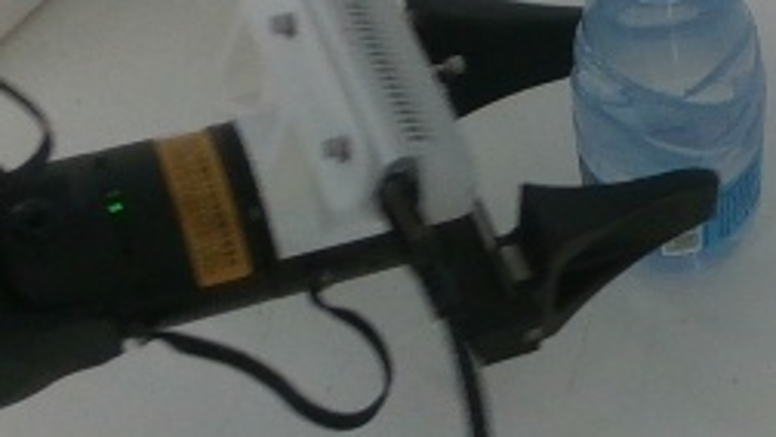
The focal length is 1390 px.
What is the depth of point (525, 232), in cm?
40.3
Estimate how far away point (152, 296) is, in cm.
37.8
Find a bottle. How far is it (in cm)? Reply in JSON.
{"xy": [663, 50], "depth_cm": 41.8}
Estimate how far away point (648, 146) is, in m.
0.45
